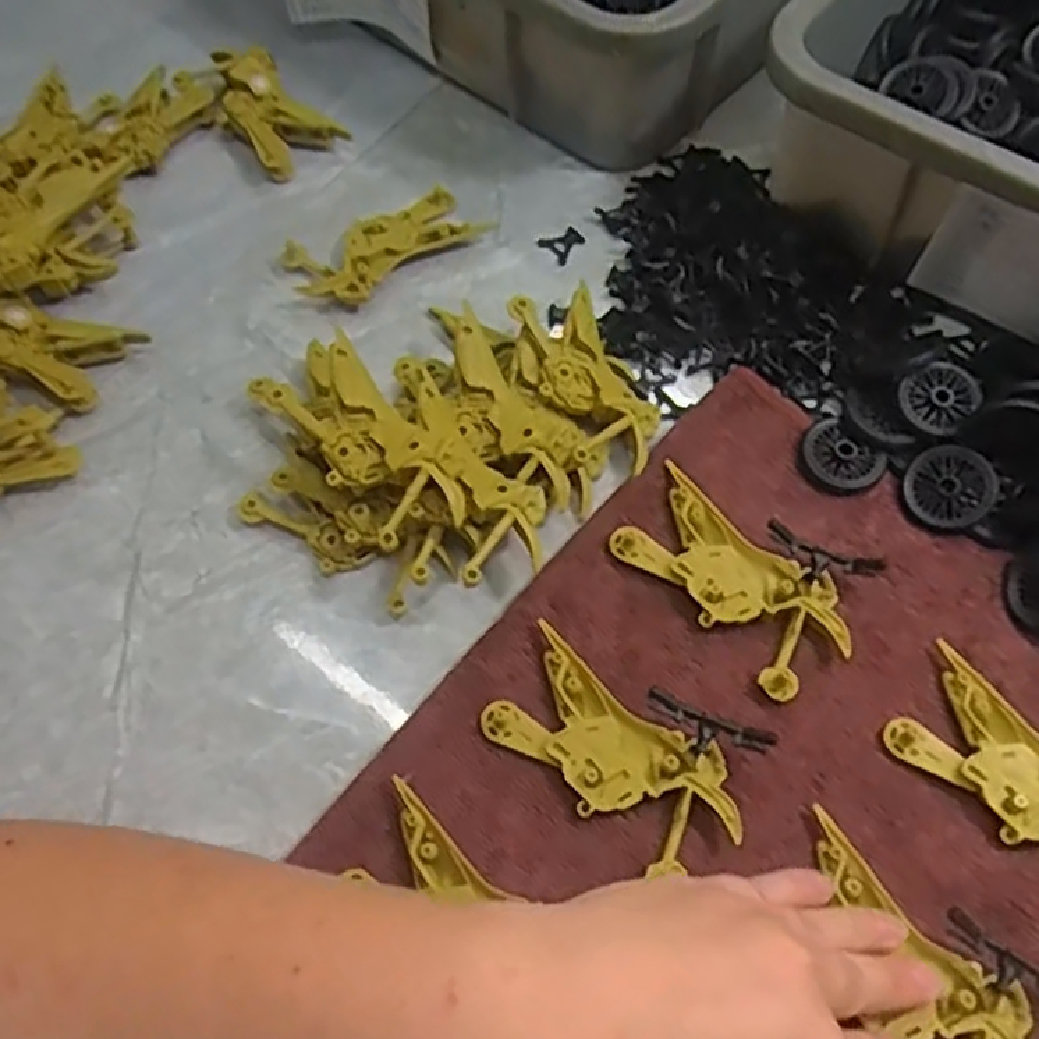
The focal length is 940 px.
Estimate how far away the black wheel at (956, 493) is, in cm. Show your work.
Edges: (901, 488), (999, 488)
Real span ~ 4.2 cm
Span in the image = 999 - 901 = 98 px
Depth = focal length * real span / span in the image = 940 * 4.2 / 98 = 40.3 cm
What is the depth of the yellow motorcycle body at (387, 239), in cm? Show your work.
Edges: (303, 294), (493, 224)
Real span ~ 10.4 cm
Span in the image = sqrt((493 - 303)**2 + (294 - 224)**2) = 202 px
Depth = focal length * real span / span in the image = 940 * 10.4 / 202 = 48.4 cm
